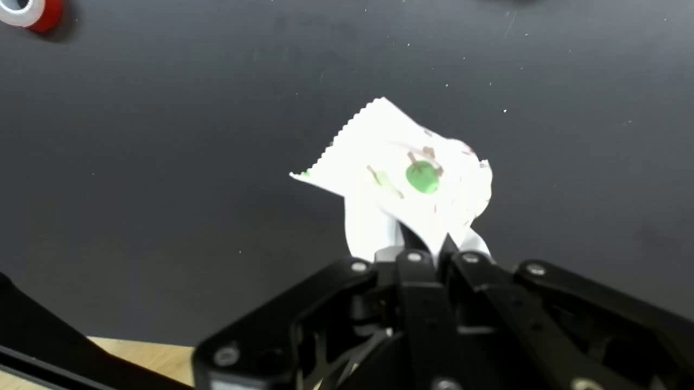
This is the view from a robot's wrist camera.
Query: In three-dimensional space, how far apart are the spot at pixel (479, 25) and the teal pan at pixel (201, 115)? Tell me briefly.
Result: I'd need a view that shows the teal pan, and this one doesn't.
